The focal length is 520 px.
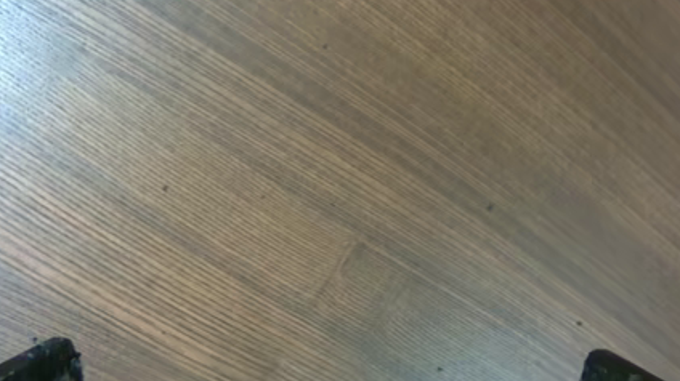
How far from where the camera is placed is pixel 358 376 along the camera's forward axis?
0.283 metres

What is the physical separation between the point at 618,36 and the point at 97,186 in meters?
0.320

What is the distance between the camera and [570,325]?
1.065ft

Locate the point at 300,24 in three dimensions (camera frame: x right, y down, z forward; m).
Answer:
(-0.021, -0.086, 0.270)

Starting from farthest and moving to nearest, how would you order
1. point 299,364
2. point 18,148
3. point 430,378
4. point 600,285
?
point 600,285
point 430,378
point 299,364
point 18,148

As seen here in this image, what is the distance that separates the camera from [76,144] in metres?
0.240

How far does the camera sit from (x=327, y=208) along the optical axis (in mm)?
277

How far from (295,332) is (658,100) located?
27.8 cm

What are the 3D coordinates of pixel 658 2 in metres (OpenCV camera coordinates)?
(0.210, -0.124, 0.340)

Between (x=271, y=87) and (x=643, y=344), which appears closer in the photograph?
(x=271, y=87)

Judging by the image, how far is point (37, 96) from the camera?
23.5 centimetres

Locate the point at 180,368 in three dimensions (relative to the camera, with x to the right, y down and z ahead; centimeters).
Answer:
(-7.9, 8.8, 25.6)

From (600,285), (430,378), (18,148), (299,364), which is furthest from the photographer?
(600,285)

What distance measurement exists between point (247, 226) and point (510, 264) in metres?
0.158

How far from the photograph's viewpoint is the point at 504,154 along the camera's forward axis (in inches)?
12.12

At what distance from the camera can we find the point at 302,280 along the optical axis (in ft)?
0.896

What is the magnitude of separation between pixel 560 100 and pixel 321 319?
19.6 cm

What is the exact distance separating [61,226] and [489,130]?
232mm

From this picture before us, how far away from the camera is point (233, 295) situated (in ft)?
0.862

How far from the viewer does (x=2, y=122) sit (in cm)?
23.1

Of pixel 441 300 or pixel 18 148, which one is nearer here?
pixel 18 148

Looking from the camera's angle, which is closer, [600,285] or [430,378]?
[430,378]

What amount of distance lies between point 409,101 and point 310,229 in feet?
0.295
